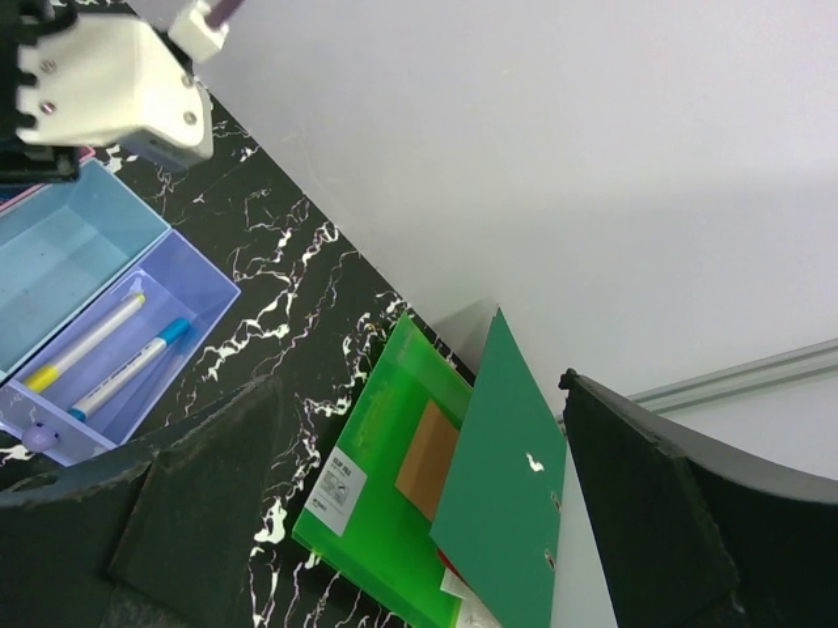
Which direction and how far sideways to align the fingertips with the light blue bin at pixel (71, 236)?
It comes to 28.7 centimetres to the left.
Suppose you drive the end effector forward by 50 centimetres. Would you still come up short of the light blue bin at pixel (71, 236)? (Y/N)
N
